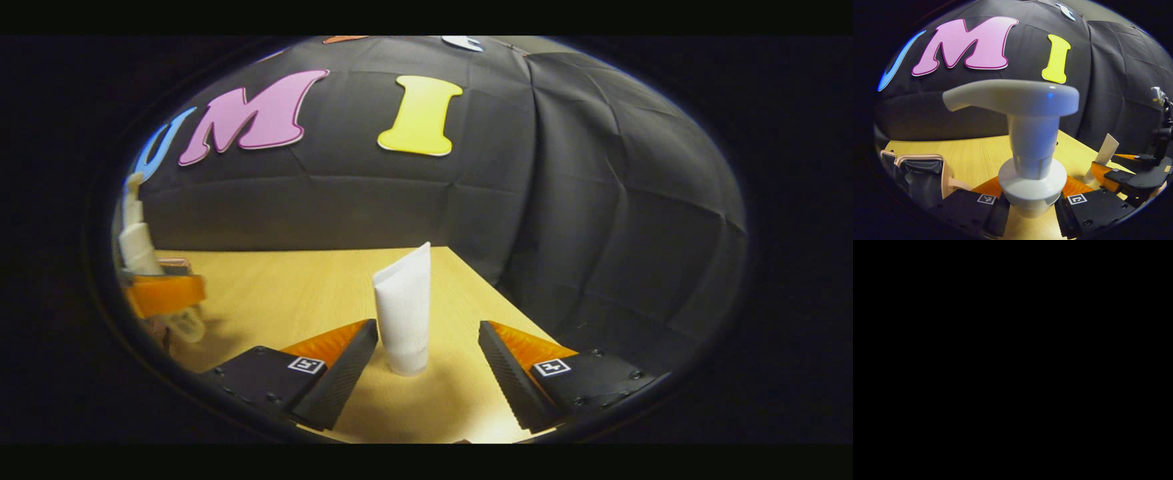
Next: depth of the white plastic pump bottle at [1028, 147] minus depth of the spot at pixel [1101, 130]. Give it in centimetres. roughly -44.9 centimetres
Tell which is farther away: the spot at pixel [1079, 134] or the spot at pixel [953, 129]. the spot at pixel [1079, 134]
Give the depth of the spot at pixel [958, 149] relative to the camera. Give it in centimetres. roughly 38.0 centimetres
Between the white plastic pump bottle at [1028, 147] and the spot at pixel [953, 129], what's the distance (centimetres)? roughly 43.0 centimetres
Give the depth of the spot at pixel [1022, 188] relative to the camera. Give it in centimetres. roughly 6.2 centimetres
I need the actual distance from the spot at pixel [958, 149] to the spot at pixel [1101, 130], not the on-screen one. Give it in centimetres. roughly 79.5 centimetres
